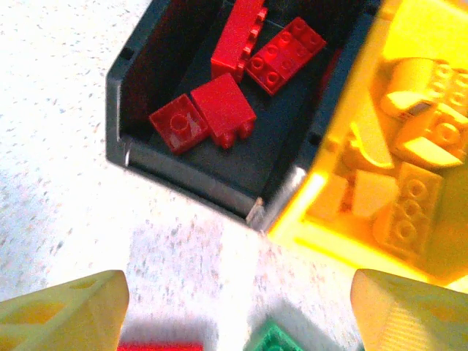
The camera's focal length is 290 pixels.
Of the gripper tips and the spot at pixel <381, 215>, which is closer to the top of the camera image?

The spot at pixel <381, 215>.

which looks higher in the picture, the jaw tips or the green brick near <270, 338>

The jaw tips.

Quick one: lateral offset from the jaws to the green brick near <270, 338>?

Right by 0.023 meters.

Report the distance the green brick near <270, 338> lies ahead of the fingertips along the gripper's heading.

Roughly 0.058 meters.

